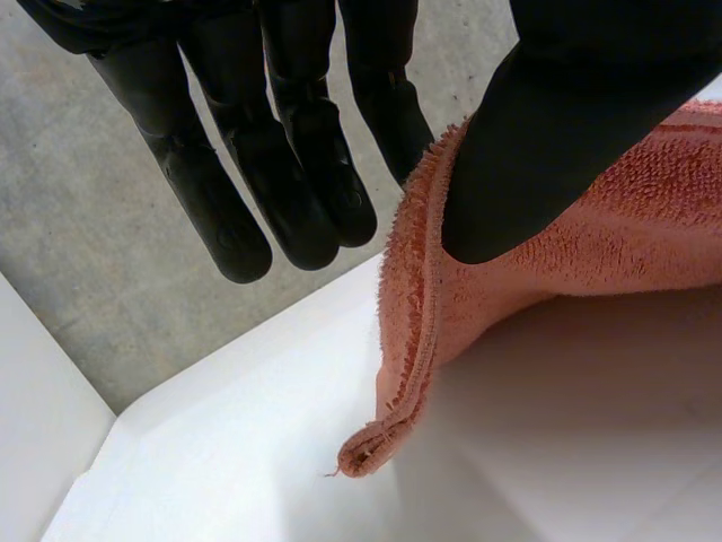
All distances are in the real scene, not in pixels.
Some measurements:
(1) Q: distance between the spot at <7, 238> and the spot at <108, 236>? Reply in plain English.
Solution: Best guess: 11.5 centimetres.
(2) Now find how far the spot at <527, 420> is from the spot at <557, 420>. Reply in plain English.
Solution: It's about 1.6 centimetres.
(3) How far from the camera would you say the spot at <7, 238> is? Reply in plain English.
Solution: About 55.1 centimetres from the camera.
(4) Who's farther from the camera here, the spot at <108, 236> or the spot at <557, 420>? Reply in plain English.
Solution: The spot at <108, 236>, by depth.
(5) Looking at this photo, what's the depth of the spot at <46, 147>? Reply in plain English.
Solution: About 54.7 centimetres.
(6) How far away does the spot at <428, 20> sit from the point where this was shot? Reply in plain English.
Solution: Looks like 65.3 centimetres.
